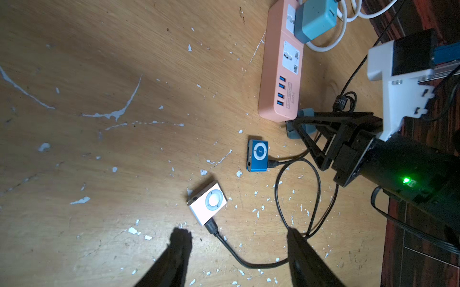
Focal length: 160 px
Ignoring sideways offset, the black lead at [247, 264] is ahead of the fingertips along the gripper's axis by 69 mm.
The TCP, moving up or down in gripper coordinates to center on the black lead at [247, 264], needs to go 154 mm down.
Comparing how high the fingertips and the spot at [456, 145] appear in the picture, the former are lower.
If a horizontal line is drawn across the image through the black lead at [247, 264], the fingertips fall above it.
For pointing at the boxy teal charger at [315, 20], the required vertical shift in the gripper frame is up.
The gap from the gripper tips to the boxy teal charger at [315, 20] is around 248 mm.
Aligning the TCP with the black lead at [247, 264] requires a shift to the right.
